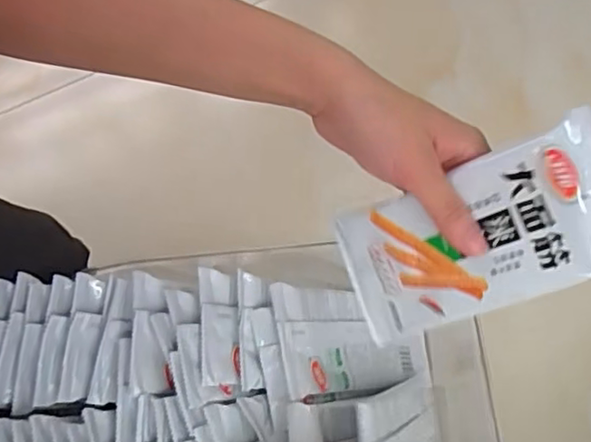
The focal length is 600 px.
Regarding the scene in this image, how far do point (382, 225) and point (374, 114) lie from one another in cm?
6.8

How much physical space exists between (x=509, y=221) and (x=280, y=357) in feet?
0.630

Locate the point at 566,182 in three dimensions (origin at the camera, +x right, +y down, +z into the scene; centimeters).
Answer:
(12.6, -1.8, 26.8)

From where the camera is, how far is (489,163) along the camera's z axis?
0.288 metres

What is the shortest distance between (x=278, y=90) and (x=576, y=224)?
0.163m

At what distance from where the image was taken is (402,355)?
483 millimetres

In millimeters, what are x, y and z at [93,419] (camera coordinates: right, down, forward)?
(-118, 118, 383)

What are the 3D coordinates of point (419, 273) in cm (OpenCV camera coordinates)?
(6.9, 2.9, 32.8)

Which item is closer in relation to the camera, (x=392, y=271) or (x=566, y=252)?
(x=566, y=252)

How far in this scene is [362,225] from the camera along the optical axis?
34.4cm

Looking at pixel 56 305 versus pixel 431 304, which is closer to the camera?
pixel 431 304

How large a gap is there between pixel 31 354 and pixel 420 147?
27.5cm

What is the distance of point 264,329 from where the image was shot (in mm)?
418

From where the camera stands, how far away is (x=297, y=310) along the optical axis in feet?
1.394

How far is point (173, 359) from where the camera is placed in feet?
1.275

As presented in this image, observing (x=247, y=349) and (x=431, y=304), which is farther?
(x=247, y=349)

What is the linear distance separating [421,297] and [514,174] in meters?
0.088

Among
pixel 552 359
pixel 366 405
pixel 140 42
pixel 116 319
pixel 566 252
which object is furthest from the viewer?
pixel 552 359

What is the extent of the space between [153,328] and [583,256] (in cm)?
26.2

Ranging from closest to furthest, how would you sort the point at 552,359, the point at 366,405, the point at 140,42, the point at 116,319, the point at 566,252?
1. the point at 566,252
2. the point at 140,42
3. the point at 366,405
4. the point at 116,319
5. the point at 552,359

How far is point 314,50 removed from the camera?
0.988 feet

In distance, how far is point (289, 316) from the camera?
42.0 centimetres

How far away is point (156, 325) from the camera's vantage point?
0.401 meters
